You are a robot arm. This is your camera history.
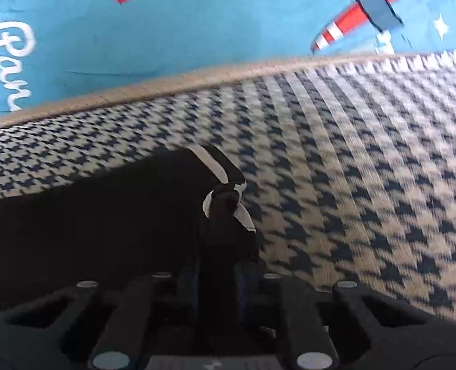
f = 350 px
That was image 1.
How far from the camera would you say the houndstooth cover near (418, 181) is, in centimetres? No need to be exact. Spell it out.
twenty-one centimetres

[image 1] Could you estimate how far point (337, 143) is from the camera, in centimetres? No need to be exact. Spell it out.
twenty-six centimetres

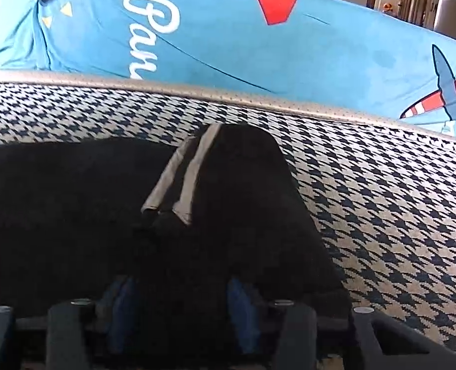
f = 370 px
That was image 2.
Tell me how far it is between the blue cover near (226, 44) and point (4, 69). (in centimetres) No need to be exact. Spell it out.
thirty-three centimetres

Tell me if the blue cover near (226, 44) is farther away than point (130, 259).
yes

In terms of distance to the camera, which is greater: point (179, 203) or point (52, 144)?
point (52, 144)

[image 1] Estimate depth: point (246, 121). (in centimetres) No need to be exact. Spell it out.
thirty centimetres

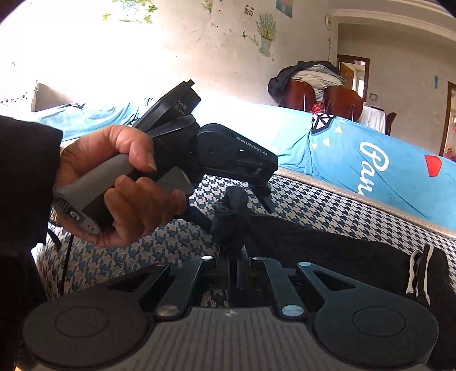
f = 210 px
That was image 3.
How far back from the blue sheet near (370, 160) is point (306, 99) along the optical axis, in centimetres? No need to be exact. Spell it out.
one hundred sixteen centimetres

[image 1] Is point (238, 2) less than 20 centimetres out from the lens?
no

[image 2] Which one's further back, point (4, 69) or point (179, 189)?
point (4, 69)

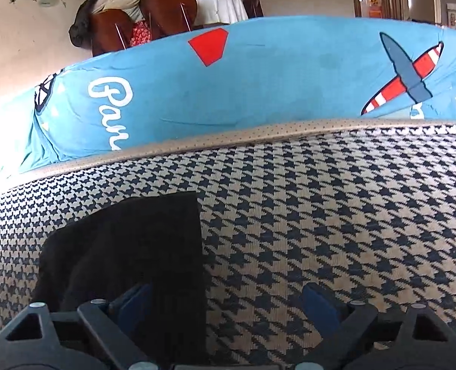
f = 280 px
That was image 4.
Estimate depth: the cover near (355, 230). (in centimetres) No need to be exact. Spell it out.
twenty-two centimetres

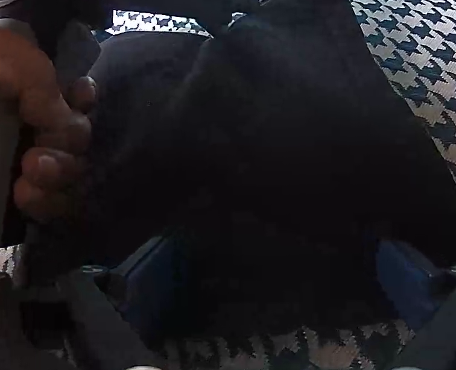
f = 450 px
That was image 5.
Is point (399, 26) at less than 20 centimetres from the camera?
no

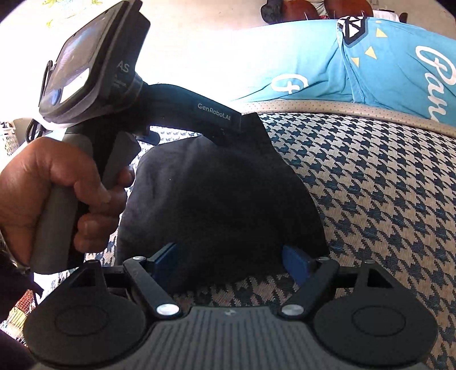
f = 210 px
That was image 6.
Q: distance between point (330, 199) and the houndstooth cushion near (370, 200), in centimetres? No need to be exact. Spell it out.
four centimetres

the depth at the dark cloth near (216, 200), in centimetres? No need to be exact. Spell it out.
eighteen centimetres

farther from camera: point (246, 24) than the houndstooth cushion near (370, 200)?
yes

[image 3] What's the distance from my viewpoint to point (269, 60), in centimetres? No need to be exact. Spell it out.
one hundred fifty-nine centimetres

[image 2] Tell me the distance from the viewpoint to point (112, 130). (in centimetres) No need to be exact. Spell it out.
thirty-five centimetres

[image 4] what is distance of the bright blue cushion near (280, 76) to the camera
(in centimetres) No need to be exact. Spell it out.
thirty-eight centimetres

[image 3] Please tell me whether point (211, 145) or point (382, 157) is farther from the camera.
point (382, 157)

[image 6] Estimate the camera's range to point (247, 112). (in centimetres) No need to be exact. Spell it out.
thirty-nine centimetres

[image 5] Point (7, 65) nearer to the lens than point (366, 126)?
yes

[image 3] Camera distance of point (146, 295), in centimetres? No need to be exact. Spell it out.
six centimetres

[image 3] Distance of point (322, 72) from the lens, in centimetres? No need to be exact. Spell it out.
one hundred thirty-six centimetres

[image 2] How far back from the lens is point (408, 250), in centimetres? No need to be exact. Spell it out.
twenty-six centimetres

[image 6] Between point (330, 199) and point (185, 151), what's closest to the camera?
point (330, 199)

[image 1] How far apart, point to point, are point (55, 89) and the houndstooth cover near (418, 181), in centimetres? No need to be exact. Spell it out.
forty-one centimetres

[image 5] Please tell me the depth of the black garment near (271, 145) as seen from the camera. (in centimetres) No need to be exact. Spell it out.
eighteen centimetres

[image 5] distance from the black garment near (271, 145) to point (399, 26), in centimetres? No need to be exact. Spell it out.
sixteen centimetres

